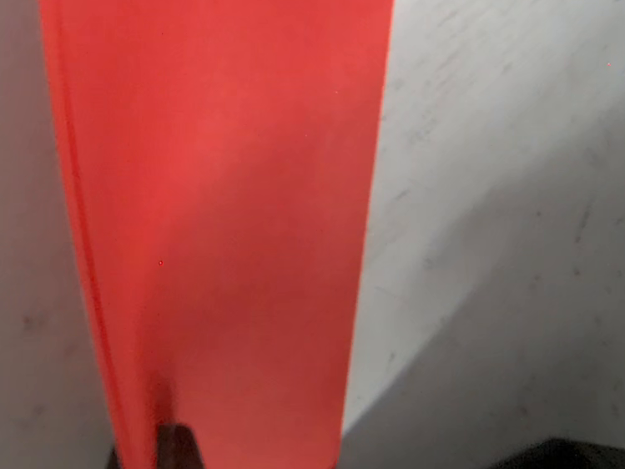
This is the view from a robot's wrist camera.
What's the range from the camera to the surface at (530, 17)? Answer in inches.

4.6 in

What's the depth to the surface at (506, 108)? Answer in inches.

4.8 in

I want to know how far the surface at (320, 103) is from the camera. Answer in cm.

9.7 cm

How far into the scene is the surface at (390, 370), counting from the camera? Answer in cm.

12.8 cm

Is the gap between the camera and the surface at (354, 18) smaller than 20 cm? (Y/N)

Y

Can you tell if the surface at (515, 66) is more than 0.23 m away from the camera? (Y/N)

N

